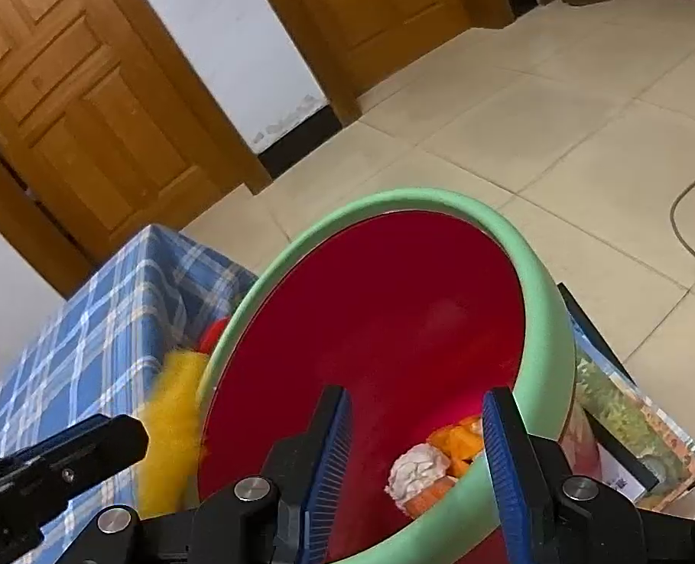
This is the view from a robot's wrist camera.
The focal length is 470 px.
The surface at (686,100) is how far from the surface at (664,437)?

109.2 centimeters.

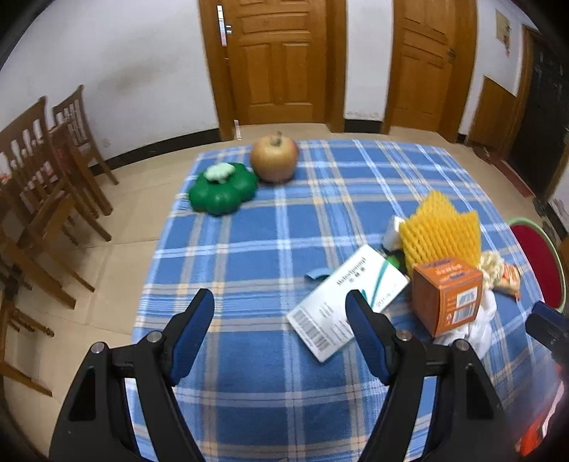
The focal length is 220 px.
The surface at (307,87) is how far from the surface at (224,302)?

184.3 centimeters.

